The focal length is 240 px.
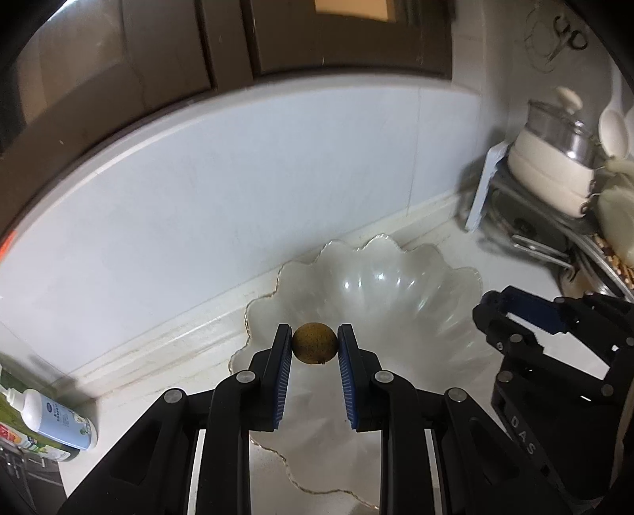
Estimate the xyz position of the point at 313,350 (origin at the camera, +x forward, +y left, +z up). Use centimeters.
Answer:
(11.1, 0.1, -3.9)

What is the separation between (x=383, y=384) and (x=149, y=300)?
24.8cm

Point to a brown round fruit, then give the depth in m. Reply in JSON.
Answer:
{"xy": [315, 343], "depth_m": 0.112}

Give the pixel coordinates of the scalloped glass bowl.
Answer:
(396,285)

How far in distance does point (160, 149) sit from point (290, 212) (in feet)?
0.47

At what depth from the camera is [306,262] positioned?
12.02 inches

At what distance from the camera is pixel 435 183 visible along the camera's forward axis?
0.35 meters

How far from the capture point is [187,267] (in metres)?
0.22

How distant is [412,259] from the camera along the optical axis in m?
0.28

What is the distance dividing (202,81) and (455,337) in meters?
0.39

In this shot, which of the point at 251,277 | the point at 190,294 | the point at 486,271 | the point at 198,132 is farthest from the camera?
the point at 486,271

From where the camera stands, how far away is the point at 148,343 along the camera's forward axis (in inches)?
9.63

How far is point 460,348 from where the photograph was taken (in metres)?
0.23

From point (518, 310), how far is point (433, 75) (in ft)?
1.28

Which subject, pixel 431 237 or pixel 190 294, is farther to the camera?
pixel 431 237

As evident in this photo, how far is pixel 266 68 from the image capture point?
0.611 feet

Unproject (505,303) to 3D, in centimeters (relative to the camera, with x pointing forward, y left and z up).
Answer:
(12.6, -12.8, -2.3)

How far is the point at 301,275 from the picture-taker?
27.9 centimetres

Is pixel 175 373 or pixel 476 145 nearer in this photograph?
pixel 175 373
